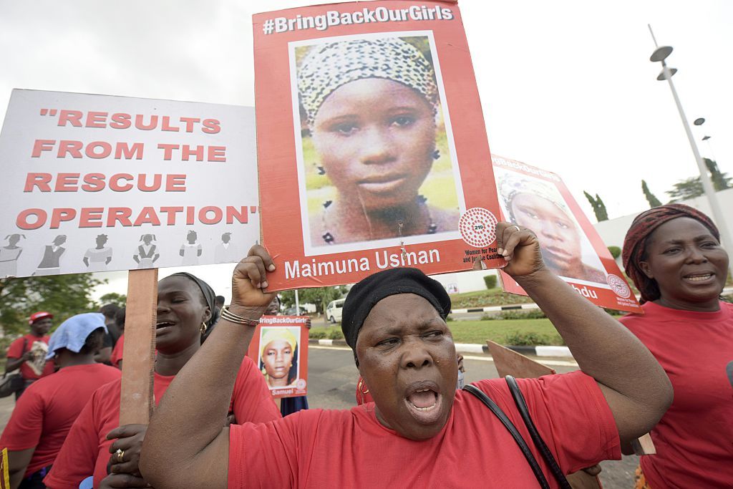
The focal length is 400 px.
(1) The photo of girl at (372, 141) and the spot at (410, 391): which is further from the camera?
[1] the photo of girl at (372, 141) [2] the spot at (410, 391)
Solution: [1] the photo of girl at (372, 141)
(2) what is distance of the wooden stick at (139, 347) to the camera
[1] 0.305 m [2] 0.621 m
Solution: [2] 0.621 m
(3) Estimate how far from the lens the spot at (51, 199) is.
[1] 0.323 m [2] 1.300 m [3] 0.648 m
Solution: [3] 0.648 m
